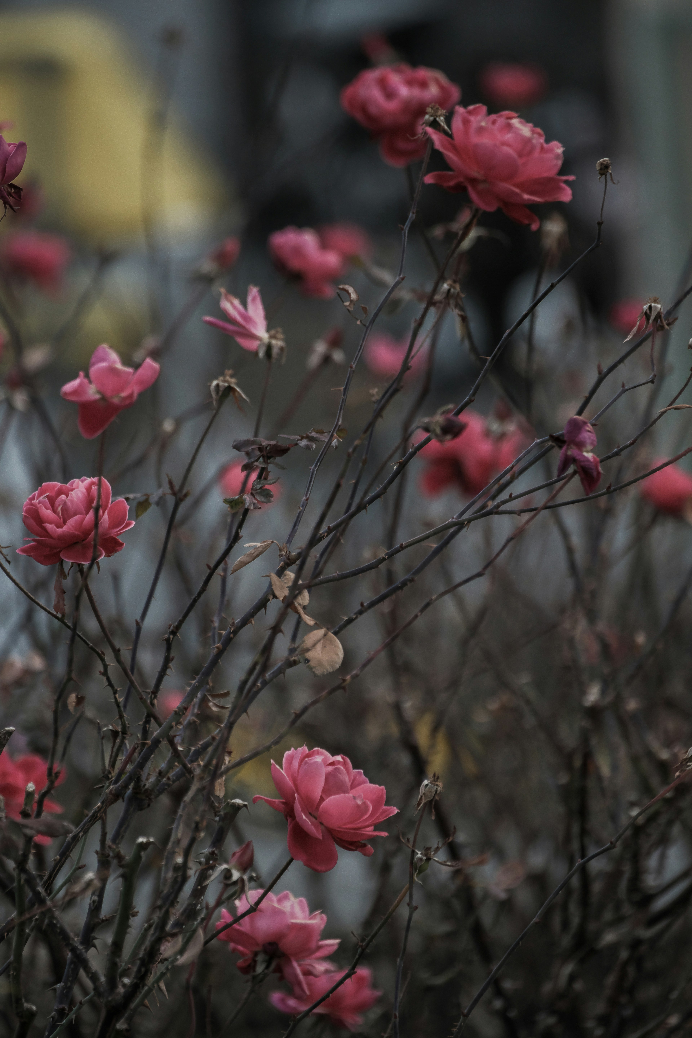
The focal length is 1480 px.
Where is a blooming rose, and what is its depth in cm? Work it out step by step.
Location: (500, 163)
Endpoints: (427, 127), (570, 198)
Size in the image = √((570 - 427)² + (198 - 127)²) = 160 px
True size ≈ 7.0 cm
Distance from the camera = focal length · true size / size in the image = 1480 · 7.0 / 160 = 64.8 cm
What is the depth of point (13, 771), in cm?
65.5
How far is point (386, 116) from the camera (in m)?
0.730
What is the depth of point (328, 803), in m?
0.593
